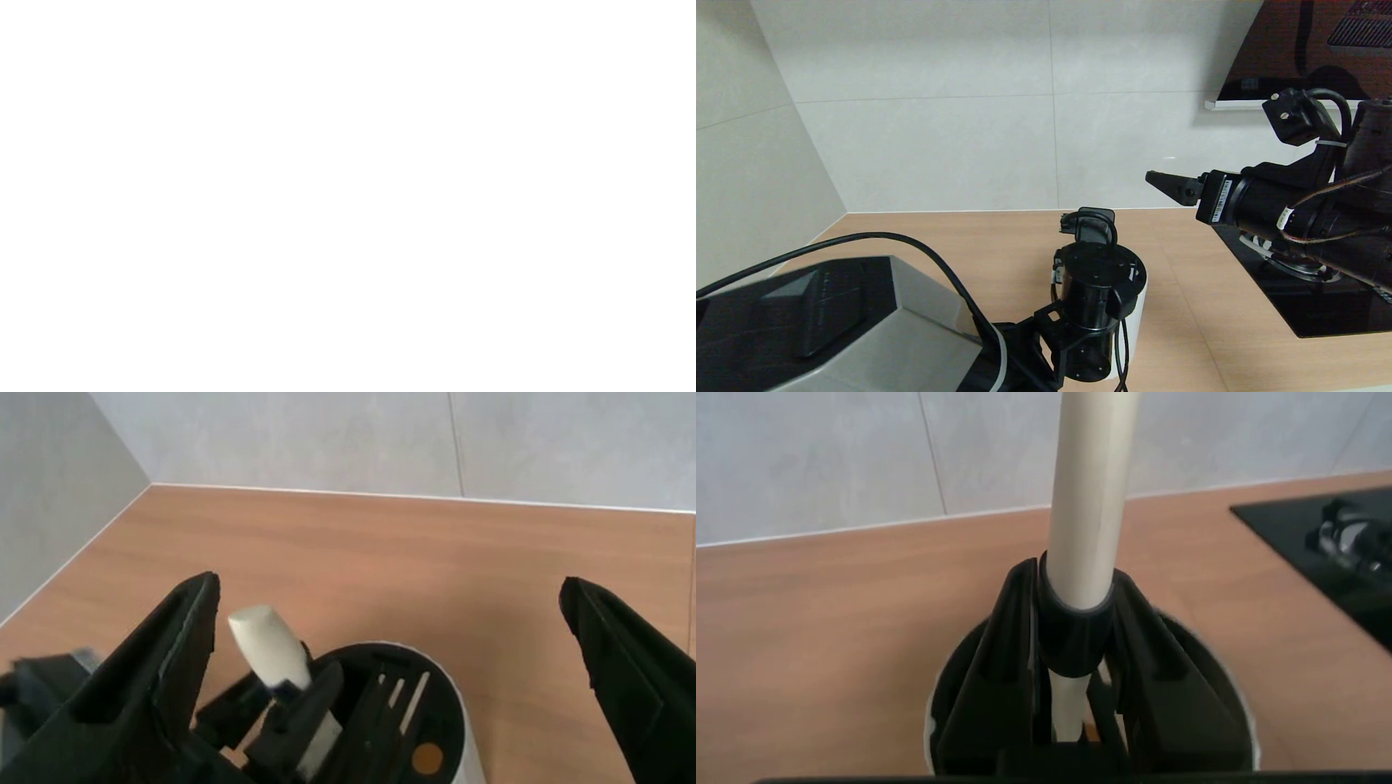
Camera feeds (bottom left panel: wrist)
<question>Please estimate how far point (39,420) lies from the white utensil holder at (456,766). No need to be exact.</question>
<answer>101 centimetres</answer>
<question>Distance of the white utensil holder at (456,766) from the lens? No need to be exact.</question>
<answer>26 centimetres</answer>
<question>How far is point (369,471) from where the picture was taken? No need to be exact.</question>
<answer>76 centimetres</answer>
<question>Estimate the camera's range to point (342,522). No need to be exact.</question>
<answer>80 centimetres</answer>
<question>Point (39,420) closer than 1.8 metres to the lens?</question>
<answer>yes</answer>
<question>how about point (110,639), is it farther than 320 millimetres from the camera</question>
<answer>yes</answer>
